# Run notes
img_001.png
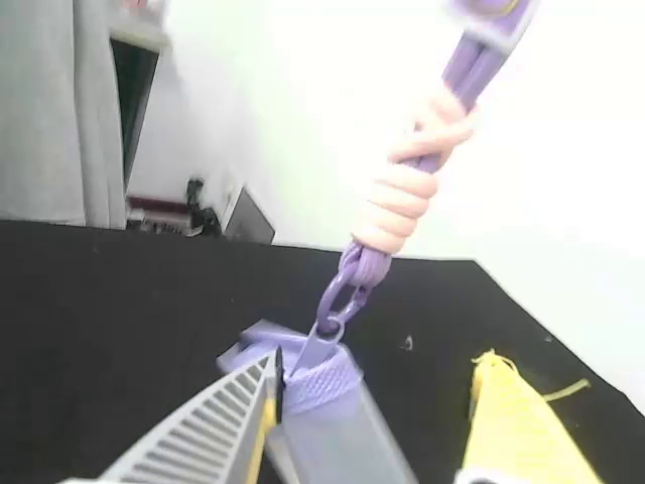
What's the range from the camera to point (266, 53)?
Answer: 4.9 feet.
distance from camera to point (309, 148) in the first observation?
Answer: 4.2 feet.
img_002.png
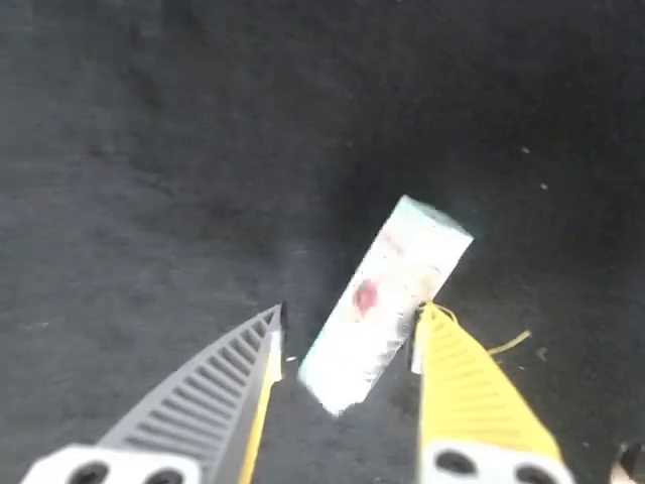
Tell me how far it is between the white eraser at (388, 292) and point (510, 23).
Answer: 0.4 feet.
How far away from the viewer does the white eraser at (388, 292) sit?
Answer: 0.5 feet.
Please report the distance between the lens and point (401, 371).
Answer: 0.8 feet.
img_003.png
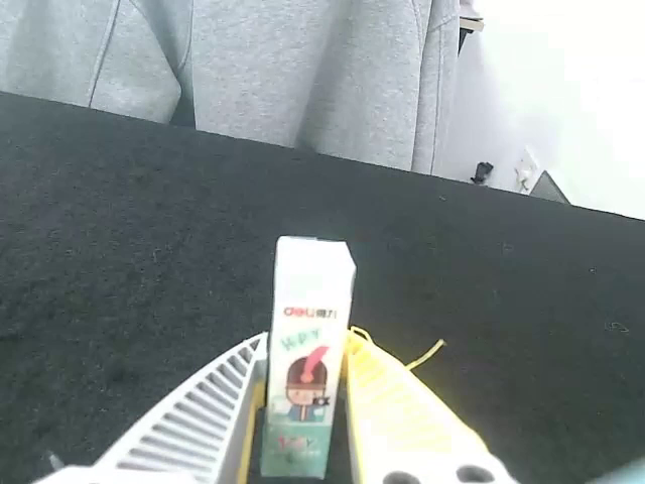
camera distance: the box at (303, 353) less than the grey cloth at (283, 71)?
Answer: Yes.
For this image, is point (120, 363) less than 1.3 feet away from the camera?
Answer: Yes.
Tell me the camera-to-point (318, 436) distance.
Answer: 0.4 feet.
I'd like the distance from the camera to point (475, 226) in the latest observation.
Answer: 1.3 feet.
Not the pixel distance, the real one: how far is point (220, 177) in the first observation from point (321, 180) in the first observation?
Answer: 2.3 feet.
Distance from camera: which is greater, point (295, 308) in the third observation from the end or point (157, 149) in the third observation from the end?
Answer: Point (157, 149) in the third observation from the end.
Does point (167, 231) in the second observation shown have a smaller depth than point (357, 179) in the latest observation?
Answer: Yes.
